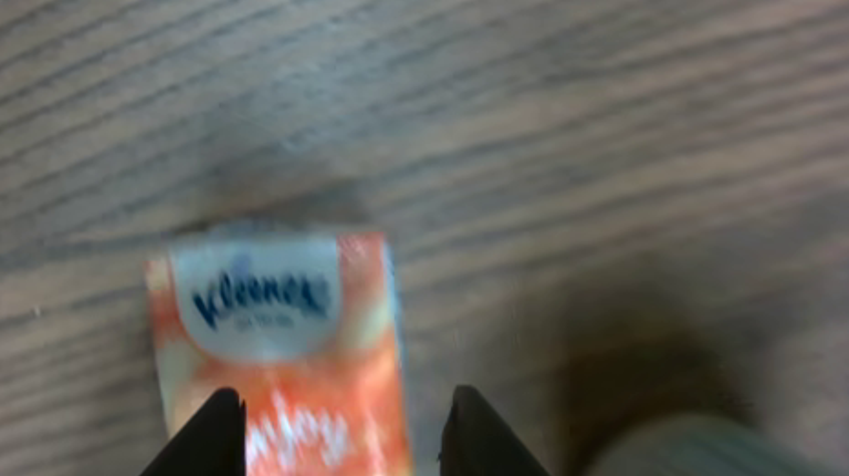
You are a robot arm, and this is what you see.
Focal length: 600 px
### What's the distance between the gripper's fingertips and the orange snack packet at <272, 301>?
About 35mm

